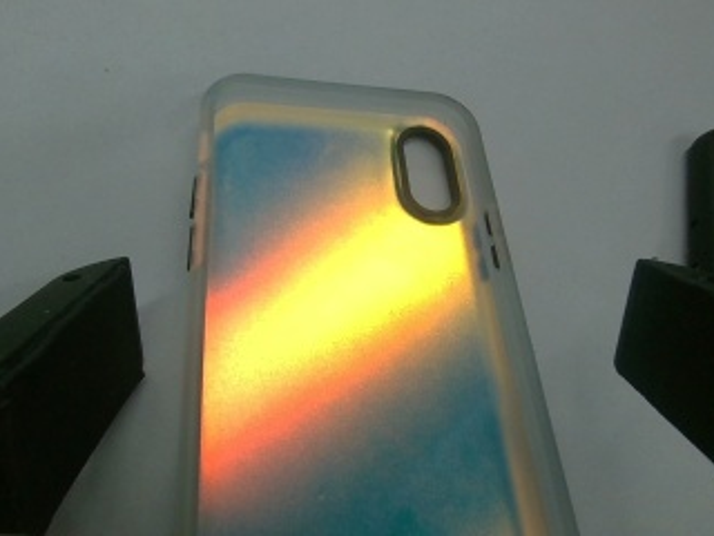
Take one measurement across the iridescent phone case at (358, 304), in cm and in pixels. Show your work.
Real size ≈ 8.2 cm
Edge pixels: (190, 304), (520, 304)
Apparent size = 520 − 190 = 330 px
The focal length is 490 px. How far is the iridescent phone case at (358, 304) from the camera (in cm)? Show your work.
Depth = focal length × real size / apparent size = 490 × 8.2 / 330 = 12.2 cm
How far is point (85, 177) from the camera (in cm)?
11.5
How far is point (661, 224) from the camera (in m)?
0.148
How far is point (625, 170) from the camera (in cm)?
15.6
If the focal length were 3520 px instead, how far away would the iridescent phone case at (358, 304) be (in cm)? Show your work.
Depth = focal length × real size / apparent size = 3520 × 8.2 / 330 = 87.5 cm
